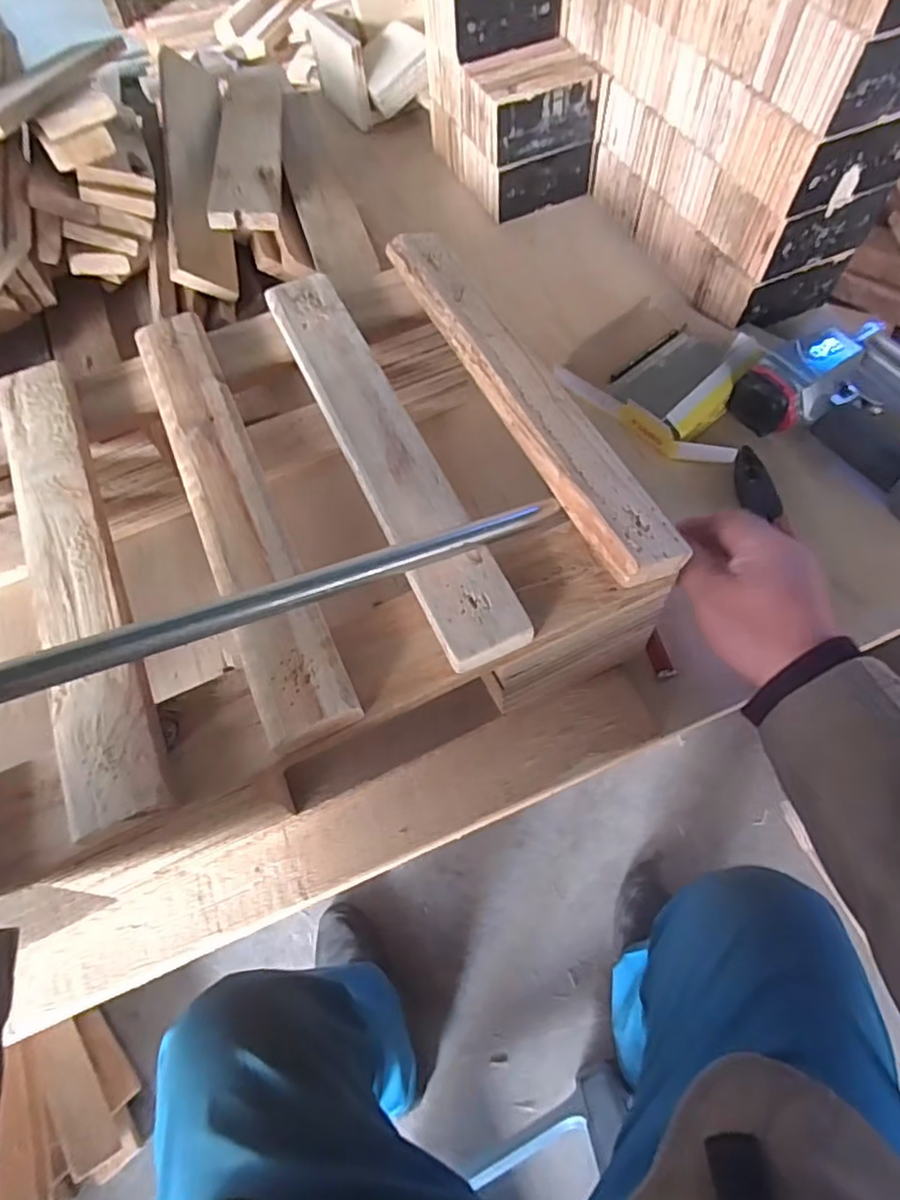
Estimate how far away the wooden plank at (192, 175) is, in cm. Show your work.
Opposite edges: (183, 57), (206, 294)
True size: about 25.4 cm
Size in pixels = sqrt((206 - 183)^2 + (294 - 57)^2) = 238 px
Focal length: about 630 px
Depth = focal length * true size / size in pixels = 630 * 25.4 / 238 = 67.2 cm
